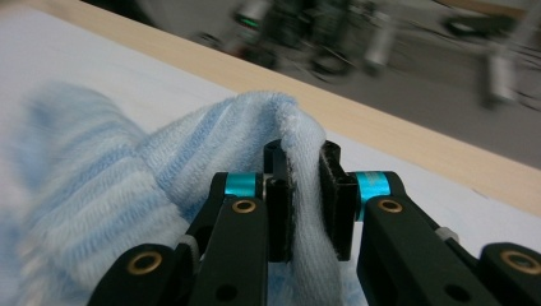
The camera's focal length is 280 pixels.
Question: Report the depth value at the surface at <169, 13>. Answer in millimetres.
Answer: 1631 mm

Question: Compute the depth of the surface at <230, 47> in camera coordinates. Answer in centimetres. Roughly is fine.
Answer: 149 cm

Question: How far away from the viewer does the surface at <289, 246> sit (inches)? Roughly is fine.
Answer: 3 in

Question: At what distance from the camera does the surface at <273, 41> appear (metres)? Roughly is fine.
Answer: 1.52 m

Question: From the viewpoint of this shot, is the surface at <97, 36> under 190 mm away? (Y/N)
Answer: N

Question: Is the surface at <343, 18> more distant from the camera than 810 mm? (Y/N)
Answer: Y

